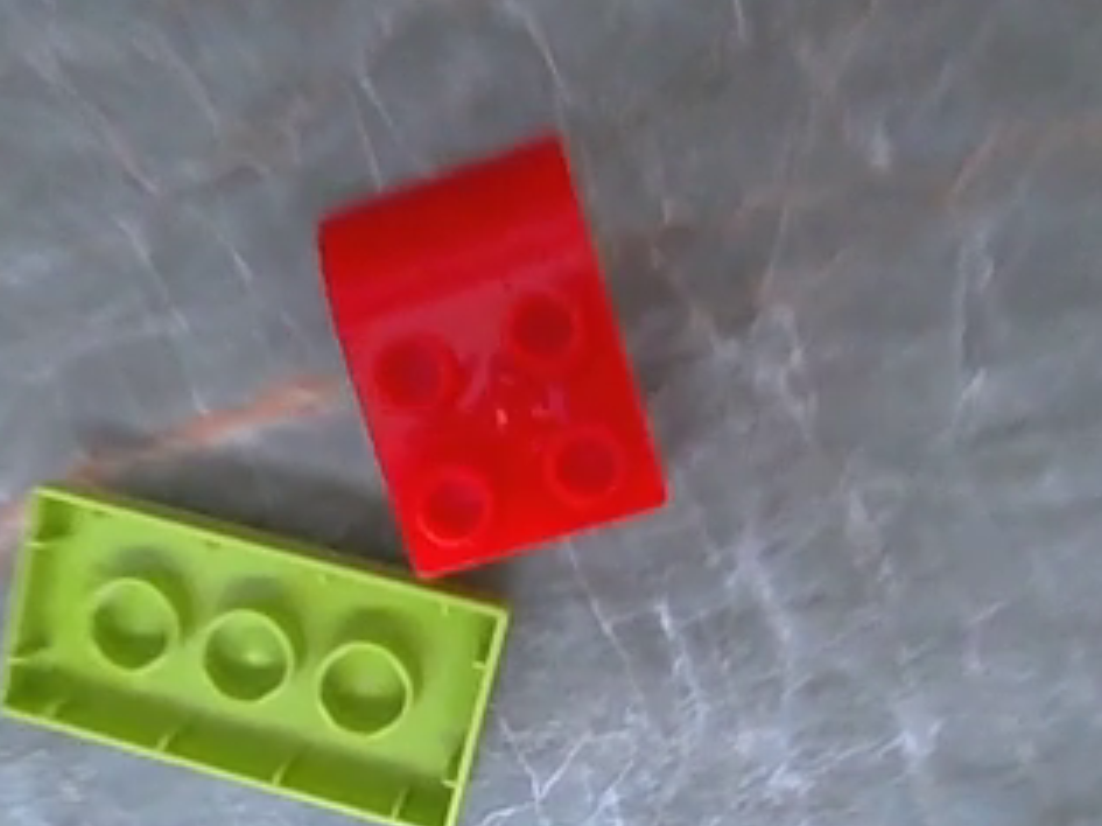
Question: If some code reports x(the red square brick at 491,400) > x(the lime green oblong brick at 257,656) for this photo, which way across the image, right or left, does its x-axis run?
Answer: right

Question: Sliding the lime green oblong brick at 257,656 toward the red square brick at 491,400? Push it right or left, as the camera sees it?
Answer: right

